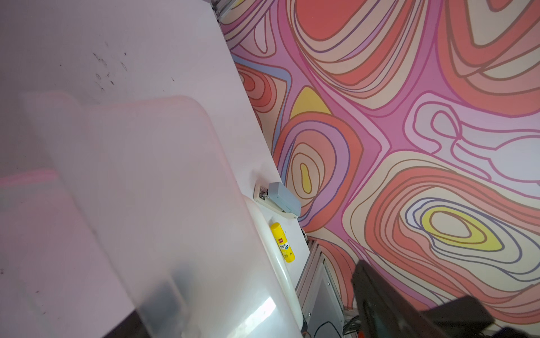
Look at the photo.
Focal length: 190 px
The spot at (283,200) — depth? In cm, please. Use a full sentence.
From the lens, the spot at (283,200) is about 43.4 cm away.

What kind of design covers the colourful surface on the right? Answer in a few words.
Swirling, nested curved shapes

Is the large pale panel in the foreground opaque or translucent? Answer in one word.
Translucent

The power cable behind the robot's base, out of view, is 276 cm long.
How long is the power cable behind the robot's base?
276 cm

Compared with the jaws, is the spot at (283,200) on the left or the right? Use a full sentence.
To reach the spot at (283,200), the hand has to go right.

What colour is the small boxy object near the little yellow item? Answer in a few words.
Pale blue-grey

